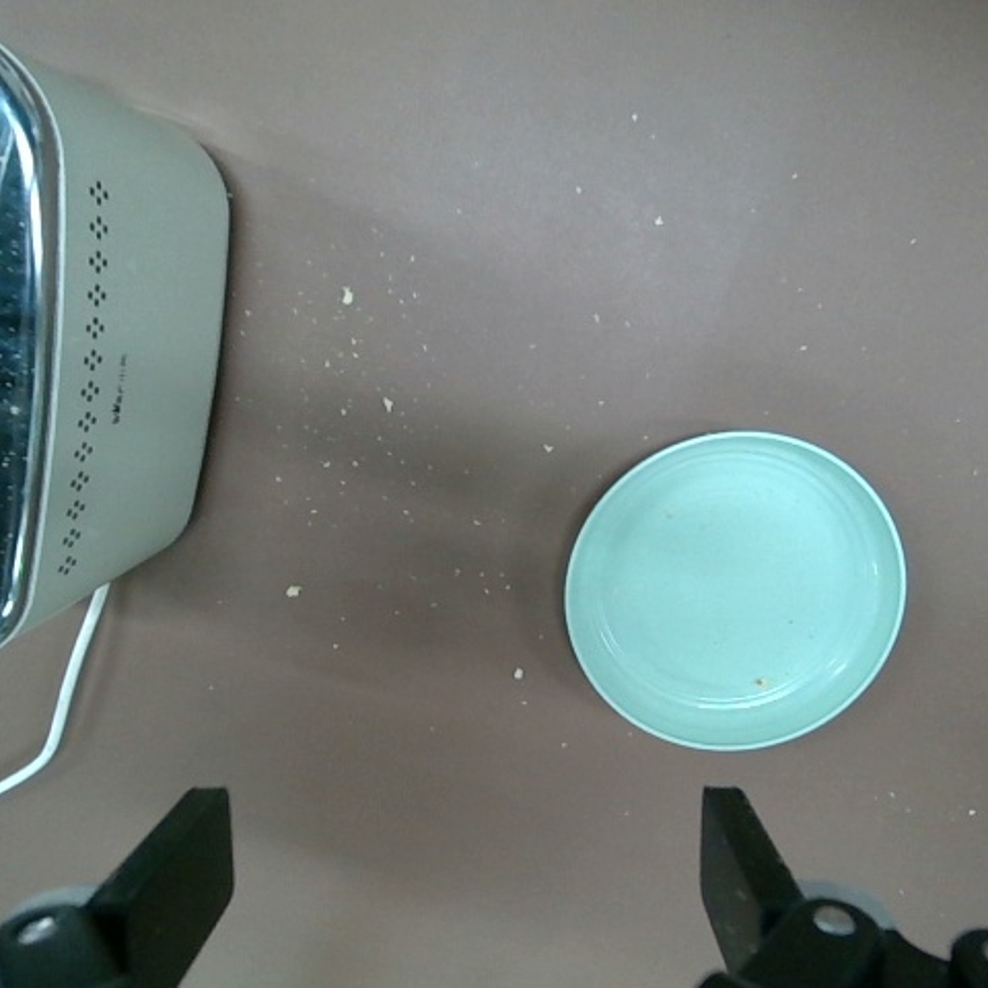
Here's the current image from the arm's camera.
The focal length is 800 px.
**Question:** The blue plate @ 739,567 is where the toaster has to end up. Which way does it move, left or right? Format: JSON
**Answer:** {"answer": "right"}

**Question:** Picture the gripper moving 30 centimeters forward the way it points: would its fingertips end up past the toaster? Format: JSON
**Answer:** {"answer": true}

**Question:** If the gripper has to get closer to the toaster, which way should it move vertically in the image, down or up? Format: JSON
**Answer:** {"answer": "up"}

**Question:** quick depth q: does the blue plate @ 739,567 need to go farther from the cam or closer to the cam to get to the toaster? Format: JSON
**Answer:** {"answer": "closer"}

